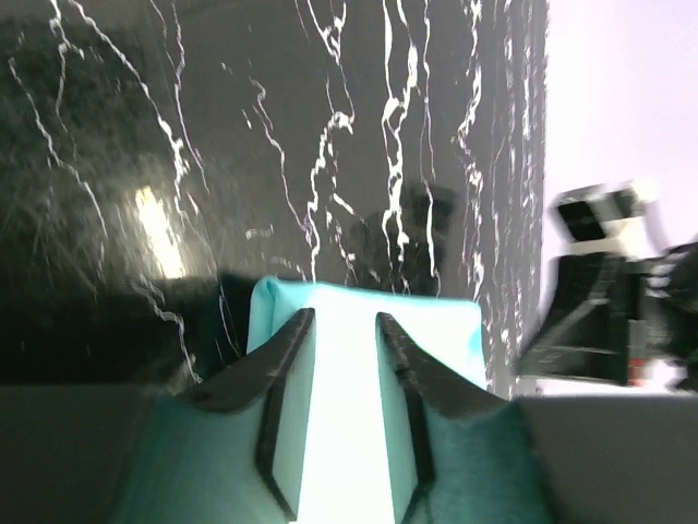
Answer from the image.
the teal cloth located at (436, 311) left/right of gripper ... right
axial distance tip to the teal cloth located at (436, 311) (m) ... 0.065
